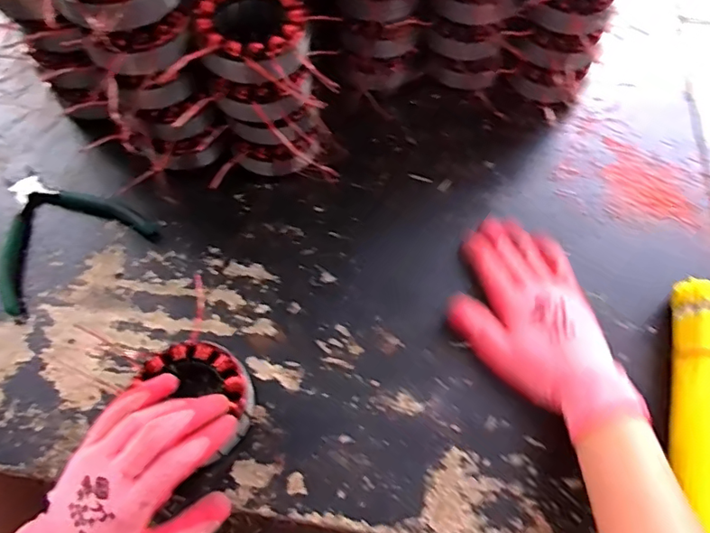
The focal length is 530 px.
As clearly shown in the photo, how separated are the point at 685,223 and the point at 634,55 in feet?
0.708

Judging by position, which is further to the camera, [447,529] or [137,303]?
[137,303]

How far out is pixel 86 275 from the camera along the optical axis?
0.469 meters

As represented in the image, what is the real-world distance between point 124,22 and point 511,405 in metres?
0.408

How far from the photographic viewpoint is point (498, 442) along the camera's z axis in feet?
1.355

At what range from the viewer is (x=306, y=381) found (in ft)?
1.407

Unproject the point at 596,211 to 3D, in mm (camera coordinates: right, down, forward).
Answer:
(231, -52, 511)

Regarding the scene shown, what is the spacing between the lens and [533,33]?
0.517 metres

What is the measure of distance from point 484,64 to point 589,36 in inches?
3.95

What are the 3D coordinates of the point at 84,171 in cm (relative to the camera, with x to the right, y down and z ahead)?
(-26.9, -9.5, 52.5)

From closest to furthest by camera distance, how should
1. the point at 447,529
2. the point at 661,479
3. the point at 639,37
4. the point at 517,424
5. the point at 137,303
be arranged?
the point at 661,479 < the point at 447,529 < the point at 517,424 < the point at 137,303 < the point at 639,37

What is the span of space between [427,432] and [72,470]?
0.828 ft

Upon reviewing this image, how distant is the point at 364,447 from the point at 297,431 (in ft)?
0.172

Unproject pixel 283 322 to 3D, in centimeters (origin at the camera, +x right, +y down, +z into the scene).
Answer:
(-6.1, 4.7, 45.3)

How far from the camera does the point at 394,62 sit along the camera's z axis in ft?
1.824

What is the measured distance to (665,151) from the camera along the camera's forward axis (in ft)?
1.775

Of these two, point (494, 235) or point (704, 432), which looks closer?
point (704, 432)

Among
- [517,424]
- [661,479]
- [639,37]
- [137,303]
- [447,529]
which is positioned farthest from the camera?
[639,37]

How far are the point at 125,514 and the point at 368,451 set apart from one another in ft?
0.559

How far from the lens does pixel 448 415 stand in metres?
0.423

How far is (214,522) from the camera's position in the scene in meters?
0.357

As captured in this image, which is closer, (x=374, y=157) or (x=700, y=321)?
(x=700, y=321)

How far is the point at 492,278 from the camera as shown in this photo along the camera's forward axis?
1.505 ft
